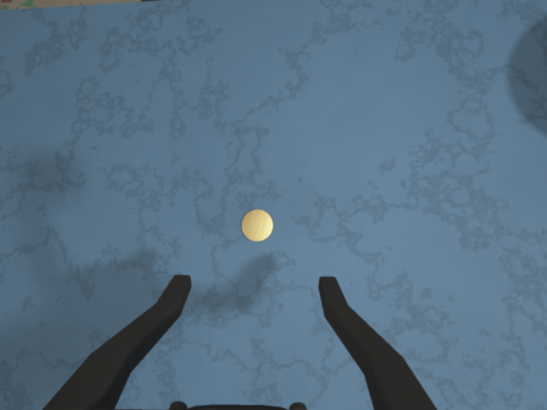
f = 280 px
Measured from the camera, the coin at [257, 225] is 214 millimeters away.
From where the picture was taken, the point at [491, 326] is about 183 millimeters away.
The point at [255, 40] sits 237 millimeters from the camera.
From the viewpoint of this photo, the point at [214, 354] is 209 millimeters away.
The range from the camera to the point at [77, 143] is 251 millimeters.
